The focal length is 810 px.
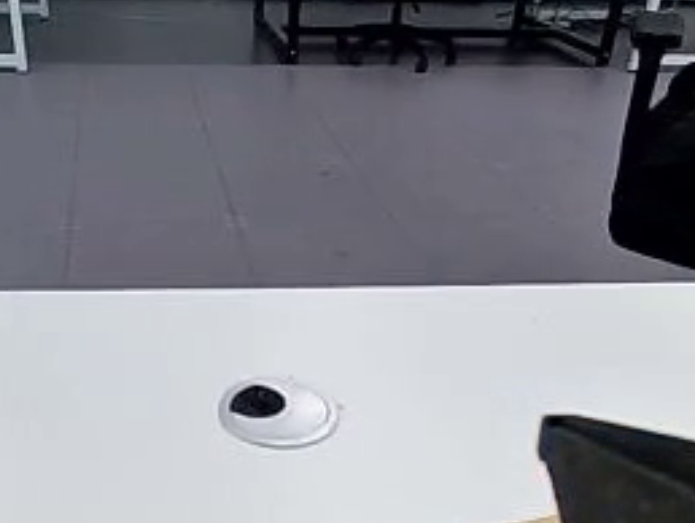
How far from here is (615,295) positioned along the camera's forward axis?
1.994 feet

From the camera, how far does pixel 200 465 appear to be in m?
0.381

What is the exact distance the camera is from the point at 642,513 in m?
0.080

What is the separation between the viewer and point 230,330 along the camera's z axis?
19.38 inches

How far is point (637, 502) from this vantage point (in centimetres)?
8.1
